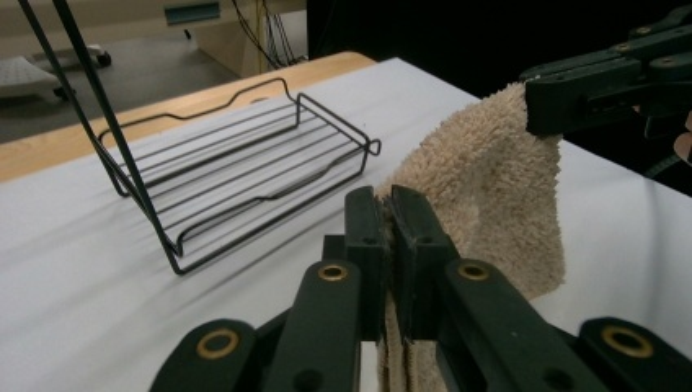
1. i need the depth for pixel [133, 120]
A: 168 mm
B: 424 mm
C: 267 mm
B
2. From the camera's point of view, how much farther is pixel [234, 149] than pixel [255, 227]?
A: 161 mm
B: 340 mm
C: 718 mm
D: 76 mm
D
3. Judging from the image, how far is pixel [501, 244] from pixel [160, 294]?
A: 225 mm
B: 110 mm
A
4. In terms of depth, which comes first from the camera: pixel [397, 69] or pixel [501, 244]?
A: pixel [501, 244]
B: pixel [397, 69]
A
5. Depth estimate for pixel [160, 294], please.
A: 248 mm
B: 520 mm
A
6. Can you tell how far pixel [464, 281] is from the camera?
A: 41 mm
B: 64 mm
B
